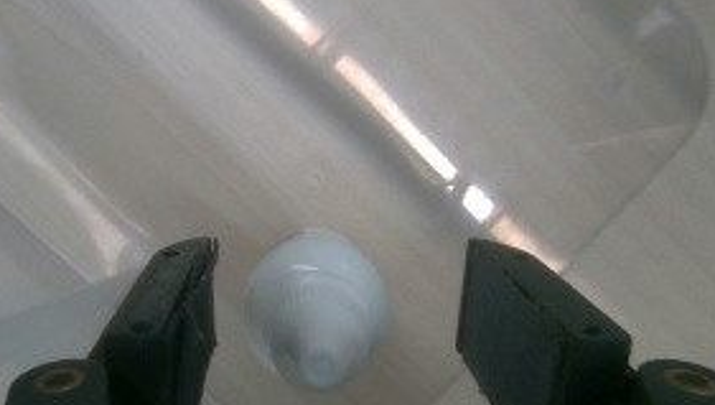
1. closest to cam between the spot at (578,103) and the spot at (540,390)?
The spot at (540,390)
2. 3.7 in: is the spot at (75,161) farther than that from the camera?
Yes
3. Let me know the depth of the spot at (21,21). I need it in inches. A rough figure will do.
6 in
4. For this image, determine the depth of the spot at (293,100). I need it in inches. A rough figure will do.
6 in
5. What distance is there between the spot at (21,21) and the spot at (540,390)? I need it in inches. A rough figure will do.
6 in
6. Depth estimate for the spot at (545,59), please. I need it in inches. A rough figure will do.
7 in
7. The spot at (75,161) from the spot at (545,59), distance? I need it in inches. A rough figure will do.
6 in
8. What is the distance between the camera and the spot at (171,179)? I need it in inches. A rough figure will do.
6 in
